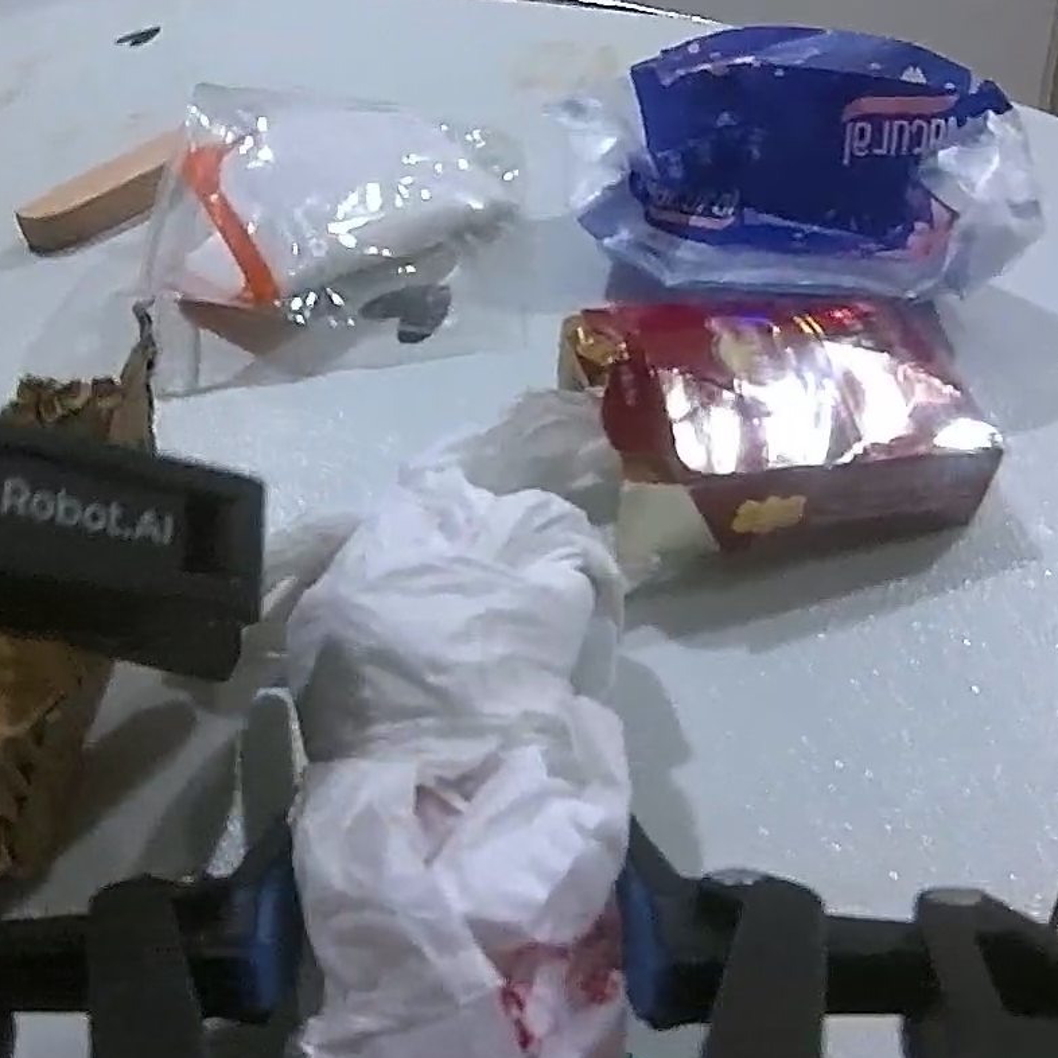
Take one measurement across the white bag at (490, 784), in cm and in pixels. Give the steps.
True size ≈ 3.8 cm
Endpoints: (303, 785), (628, 784)
Size in pixels = √((628 - 303)² + (785 - 784)²) = 325 px
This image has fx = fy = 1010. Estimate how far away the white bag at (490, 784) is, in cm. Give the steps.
Distance from the camera = focal length × true size / size in pixels = 1010 × 3.8 / 325 = 11.8 cm
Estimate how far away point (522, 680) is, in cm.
12.3
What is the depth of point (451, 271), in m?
0.29
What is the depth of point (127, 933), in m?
0.08
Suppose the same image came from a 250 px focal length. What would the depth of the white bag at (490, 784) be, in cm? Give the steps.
Distance from the camera = focal length × true size / size in pixels = 250 × 3.8 / 325 = 2.9 cm
